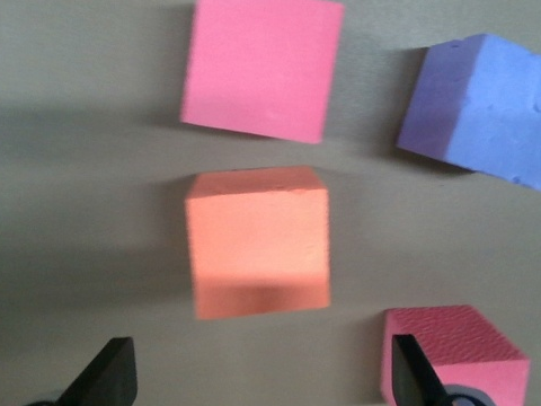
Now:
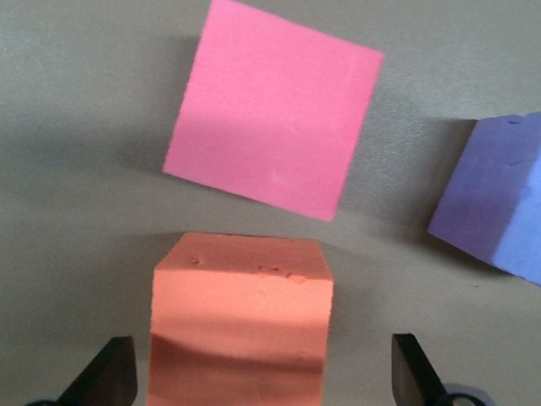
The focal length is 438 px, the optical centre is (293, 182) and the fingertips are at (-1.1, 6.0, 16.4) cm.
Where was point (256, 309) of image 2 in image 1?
[270, 218]
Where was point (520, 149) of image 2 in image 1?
[460, 68]
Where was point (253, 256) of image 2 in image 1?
[260, 181]
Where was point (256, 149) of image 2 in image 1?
[252, 94]
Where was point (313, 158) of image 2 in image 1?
[299, 96]
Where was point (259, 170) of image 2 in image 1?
[257, 111]
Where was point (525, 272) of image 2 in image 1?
[471, 163]
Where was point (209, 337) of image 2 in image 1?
[236, 244]
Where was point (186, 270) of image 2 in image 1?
[211, 196]
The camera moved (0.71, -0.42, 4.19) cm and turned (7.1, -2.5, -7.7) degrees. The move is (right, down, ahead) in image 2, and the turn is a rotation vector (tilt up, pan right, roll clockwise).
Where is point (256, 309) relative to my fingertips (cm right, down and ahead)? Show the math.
Match in image 1: (270, 218)
Lens distortion: small
With the camera's turn undone = (270, 218) rotated by (-7.1, 2.5, 7.7) degrees = (280, 271)
Parallax in y = 271 − 309 = -38 px
Pixels from centre = 271 − 182 = 89 px
Depth = (focal length × move down − pixels from centre × move ahead) ÷ parallax = (438 × (-0.42) − 89 × 4.19) ÷ (-38) = (-183.96 − 372.91) ÷ (-38) = -556.87 ÷ (-38) = 14.7 cm
Right of the camera = (x − centre x) × depth ÷ focal length = (256 − 293) × 14.7 ÷ 438 = -1.2 cm
Down from the camera = (y − centre y) × depth ÷ focal length = (309 − 182) × 14.7 ÷ 438 = 4.3 cm
From the fingertips = (right, down, depth) − fingertips = (-1.2, 4.3, 14.7) − (-1.1, 6.0, 16.4) = (-0.1, -1.7, -1.7) cm
If I closed now, would that point be between the fingertips? no
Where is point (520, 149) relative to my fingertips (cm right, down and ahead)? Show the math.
Match in image 1: (460, 68)
Lens distortion: small
With the camera's turn undone = (460, 68) rotated by (-7.1, 2.5, 7.7) degrees = (489, 147)
Parallax in x = 489 − 520 = -31 px
Pixels from centre = 489 − 293 = 196 px
Depth = (focal length × move right − pixels from centre × move ahead) ÷ parallax = (438 × 0.71 − 196 × 4.19) ÷ (-31) = (310.98 − 821.24) ÷ (-31) = -510.26 ÷ (-31) = 16.5 cm
Right of the camera = (x − centre x) × depth ÷ focal length = (520 − 293) × 16.5 ÷ 438 = 8.6 cm
Down from the camera = (y − centre y) × depth ÷ focal length = (149 − 182) × 16.5 ÷ 438 = -1.2 cm
From the fingertips = (right, down, depth) − fingertips = (8.6, -1.2, 16.5) − (-1.1, 6.0, 16.4) = (9.7, -7.2, 0.1) cm
If I closed now, would that point be between the fingertips? no
